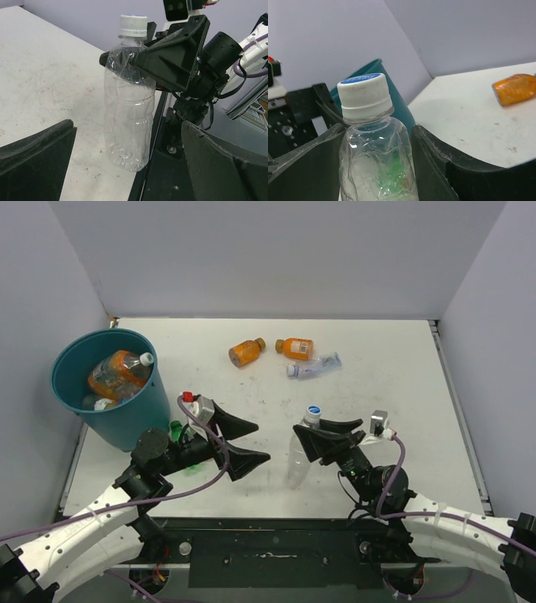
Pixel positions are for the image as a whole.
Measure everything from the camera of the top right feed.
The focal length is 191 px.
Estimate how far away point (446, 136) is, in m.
0.543
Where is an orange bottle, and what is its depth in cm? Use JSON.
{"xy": [518, 88], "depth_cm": 46.1}
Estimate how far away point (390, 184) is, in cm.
11.5
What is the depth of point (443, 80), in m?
0.873
